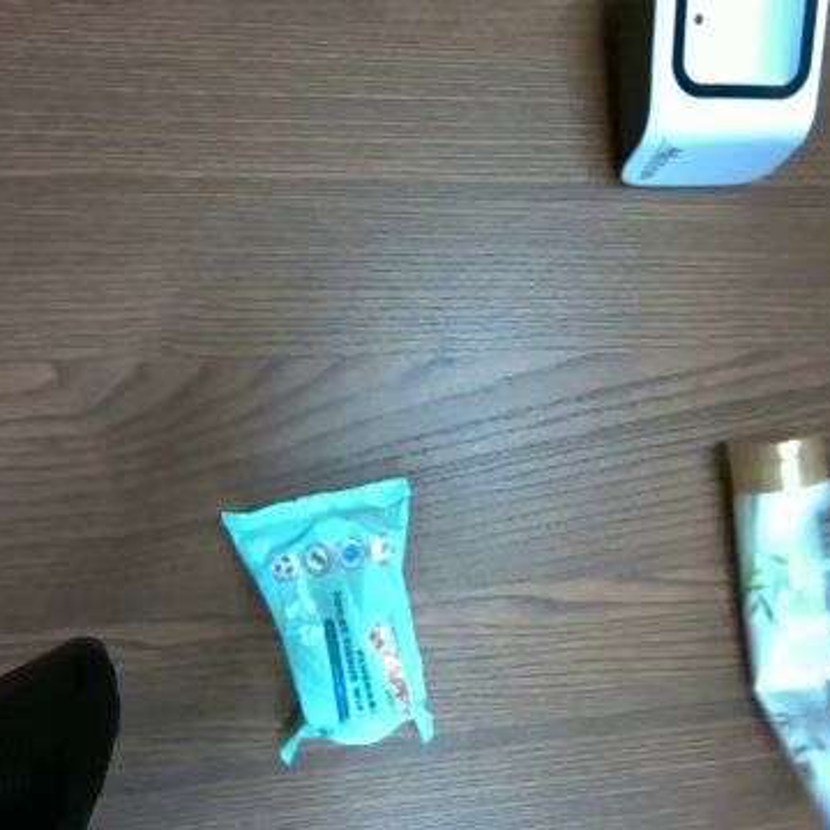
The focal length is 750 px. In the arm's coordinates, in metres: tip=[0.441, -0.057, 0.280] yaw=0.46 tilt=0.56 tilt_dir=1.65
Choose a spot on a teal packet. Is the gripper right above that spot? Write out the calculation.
Teal packet: pixel (321, 542)
Going straight down, the gripper lands at: (366, 520)
Error right in the picture: about -0.021 m
Error up in the picture: about -0.011 m
Picture right, in the arm's axes = (cos(yaw), sin(yaw)) = (cos(0.46), sin(0.46)) = (0.896, 0.444)
Picture up, in the arm's axes = (-sin(yaw), cos(yaw)) = (-0.444, 0.896)
Move = error right * picture right + error up * picture up = -0.021 * (0.896, 0.444) + (-0.011) * (-0.444, 0.896) = (-0.014, -0.019) m
Goal = tip + move = (0.441, -0.057) + (-0.014, -0.019) = (0.427, -0.076) m
Length of the move = sqrt((-0.014)^2 + (-0.019)^2) = 0.024 m
Lined up (within 0.02 m)? 0.024 >= 0.02, so no
